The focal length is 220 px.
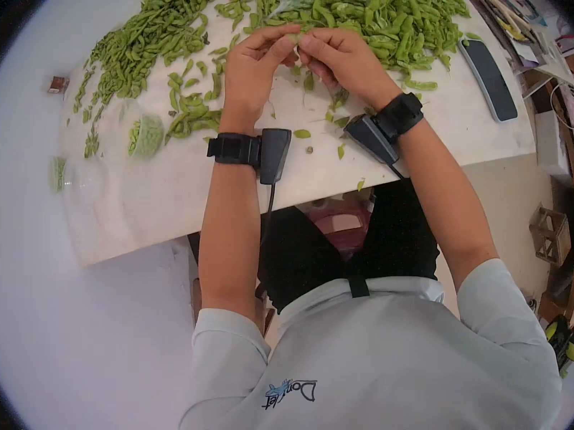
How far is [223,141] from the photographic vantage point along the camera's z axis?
24.1 centimetres

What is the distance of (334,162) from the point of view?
0.282 m

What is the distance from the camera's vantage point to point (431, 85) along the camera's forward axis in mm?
229

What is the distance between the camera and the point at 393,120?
0.688 feet

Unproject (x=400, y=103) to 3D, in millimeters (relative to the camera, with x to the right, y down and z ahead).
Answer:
(120, -122, 193)

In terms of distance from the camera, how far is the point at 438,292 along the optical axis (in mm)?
354

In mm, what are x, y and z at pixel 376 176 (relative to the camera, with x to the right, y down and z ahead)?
(120, -53, 276)

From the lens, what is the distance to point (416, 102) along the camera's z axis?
189 mm

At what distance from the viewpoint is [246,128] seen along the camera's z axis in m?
0.241

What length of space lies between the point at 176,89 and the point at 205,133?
110 millimetres

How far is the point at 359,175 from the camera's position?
279mm

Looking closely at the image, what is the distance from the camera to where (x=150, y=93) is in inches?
12.12

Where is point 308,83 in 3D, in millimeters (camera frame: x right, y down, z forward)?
(27, -182, 264)
